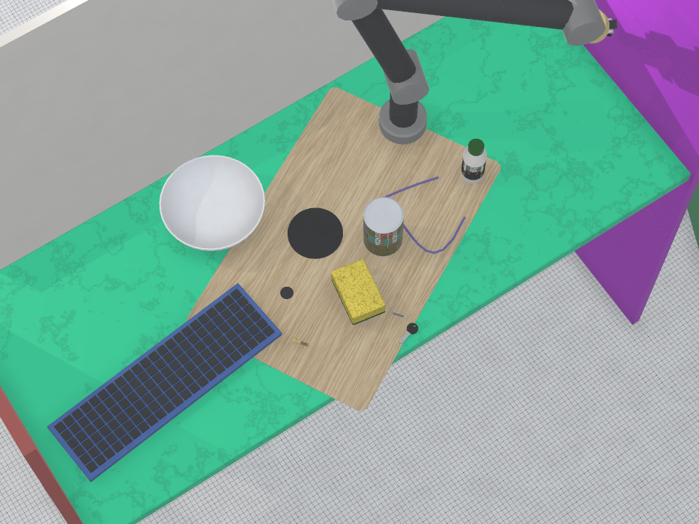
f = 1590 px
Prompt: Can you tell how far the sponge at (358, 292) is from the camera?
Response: 9.5 ft.

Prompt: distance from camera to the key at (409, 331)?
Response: 9.6 ft.

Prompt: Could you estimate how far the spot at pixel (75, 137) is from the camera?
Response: 10.3 ft.

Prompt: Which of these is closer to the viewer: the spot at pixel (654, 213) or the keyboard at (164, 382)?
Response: The keyboard at (164, 382).

